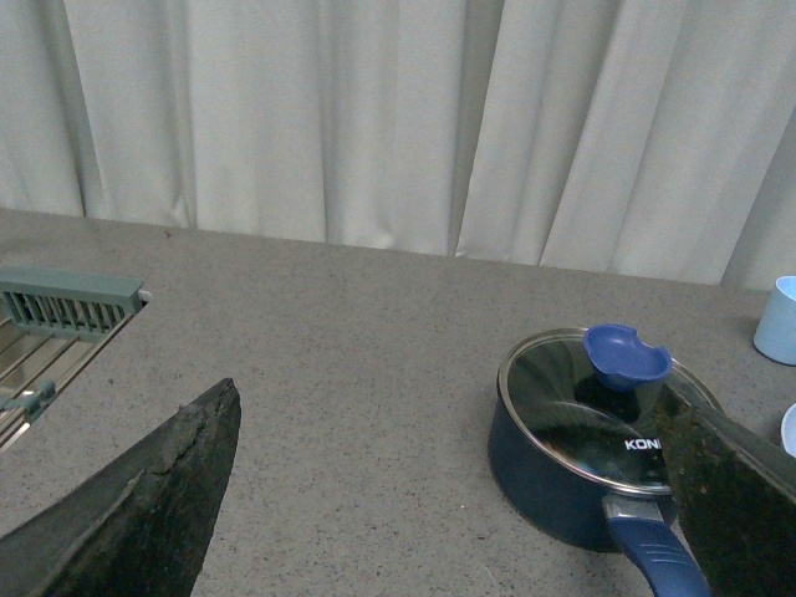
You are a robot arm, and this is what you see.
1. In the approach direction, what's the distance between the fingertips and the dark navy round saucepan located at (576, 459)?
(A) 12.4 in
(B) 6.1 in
B
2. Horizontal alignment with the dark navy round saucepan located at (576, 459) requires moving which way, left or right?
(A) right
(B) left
A
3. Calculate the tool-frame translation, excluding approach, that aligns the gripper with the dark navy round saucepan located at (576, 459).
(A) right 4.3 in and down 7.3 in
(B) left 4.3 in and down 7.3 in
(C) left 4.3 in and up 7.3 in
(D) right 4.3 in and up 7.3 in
A
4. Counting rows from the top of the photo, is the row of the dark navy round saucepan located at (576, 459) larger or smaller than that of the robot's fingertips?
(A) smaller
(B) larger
B
